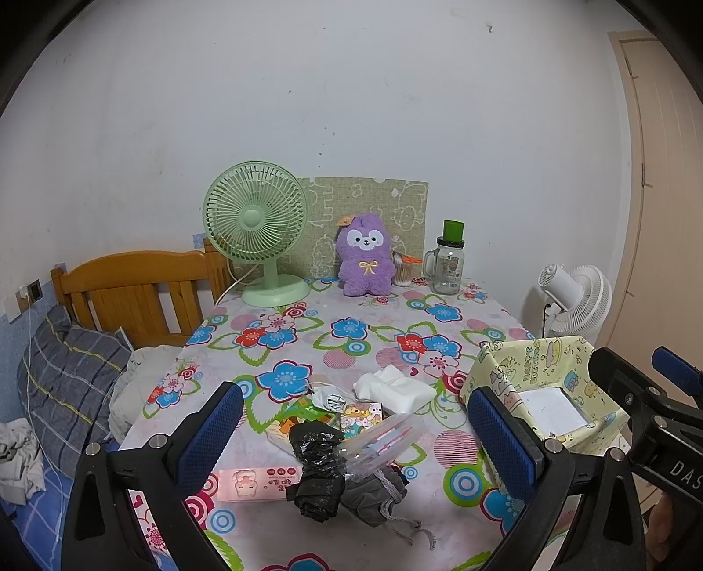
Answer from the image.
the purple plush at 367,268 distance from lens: 63.5 cm
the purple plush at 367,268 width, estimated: 12.4 cm
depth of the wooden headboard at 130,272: 66.2 cm
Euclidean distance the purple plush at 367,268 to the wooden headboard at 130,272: 77.1 cm
